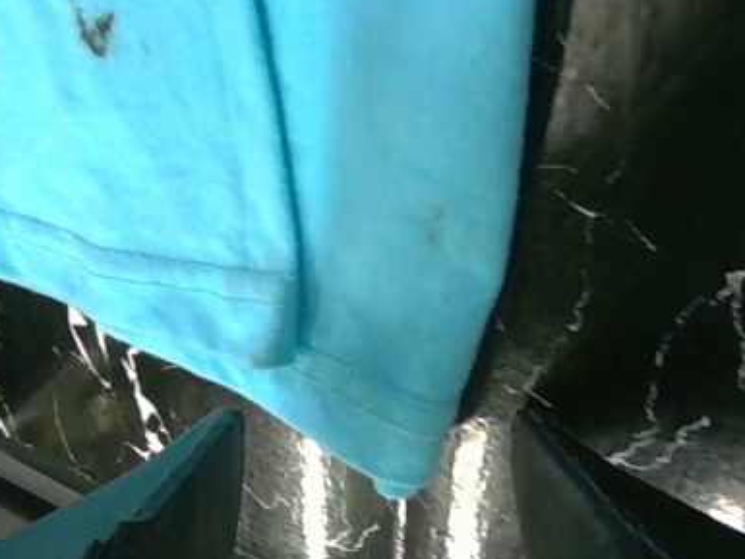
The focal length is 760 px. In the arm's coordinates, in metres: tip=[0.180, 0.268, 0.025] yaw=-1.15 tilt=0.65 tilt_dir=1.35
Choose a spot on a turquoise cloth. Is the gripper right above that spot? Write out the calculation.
Turquoise cloth: pixel (194, 99)
Where the gripper would land: (390, 416)
Error right in the picture ≈ -0.044 m
Error up in the picture ≈ 0.058 m
Picture right, in the arm's axes = (cos(yaw), sin(yaw)) = (cos(-1.15), sin(-1.15)) = (0.408, -0.913)
Picture up, in the arm's axes = (-sin(yaw), cos(yaw)) = (0.913, 0.408)
Move = error right × picture right + error up × picture up = -0.044 × (0.408, -0.913) + 0.058 × (0.913, 0.408) = (0.035, 0.064) m
Goal = tip + move = (0.180, 0.268) + (0.035, 0.064) = (0.215, 0.332) m
Length of the move = √(0.035² + 0.064²) = 0.073 m
Lined up (within 0.02 m)? 0.073 ≥ 0.02, so no
